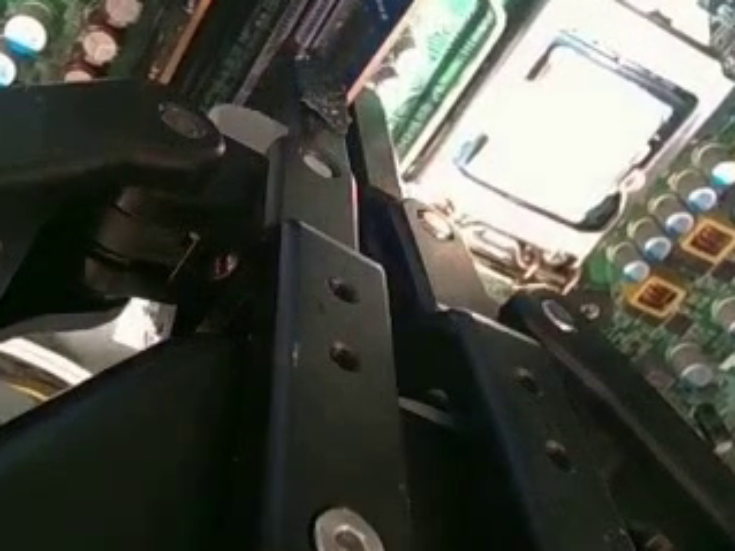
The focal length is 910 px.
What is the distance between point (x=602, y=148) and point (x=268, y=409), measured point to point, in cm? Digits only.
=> 13.8
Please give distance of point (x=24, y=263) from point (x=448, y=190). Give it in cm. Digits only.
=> 11.5
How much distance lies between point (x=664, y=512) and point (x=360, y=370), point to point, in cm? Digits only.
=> 4.0
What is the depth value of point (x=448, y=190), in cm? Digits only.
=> 19.8
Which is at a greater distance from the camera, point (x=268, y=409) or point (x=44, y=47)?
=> point (x=44, y=47)
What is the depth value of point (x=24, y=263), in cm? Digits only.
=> 9.9
